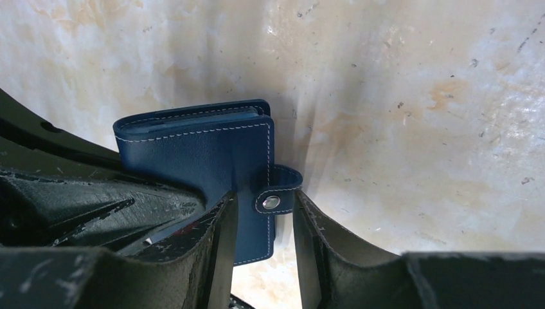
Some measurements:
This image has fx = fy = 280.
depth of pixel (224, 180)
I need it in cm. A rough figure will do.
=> It's roughly 15 cm from the lens.
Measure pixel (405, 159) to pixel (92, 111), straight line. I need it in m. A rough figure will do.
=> It's about 0.25 m.
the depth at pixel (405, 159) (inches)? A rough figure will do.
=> Approximately 5 in.
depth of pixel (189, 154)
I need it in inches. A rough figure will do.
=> Approximately 5 in.
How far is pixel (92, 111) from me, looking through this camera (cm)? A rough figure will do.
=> It's roughly 24 cm from the lens.
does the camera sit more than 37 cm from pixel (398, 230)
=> No.
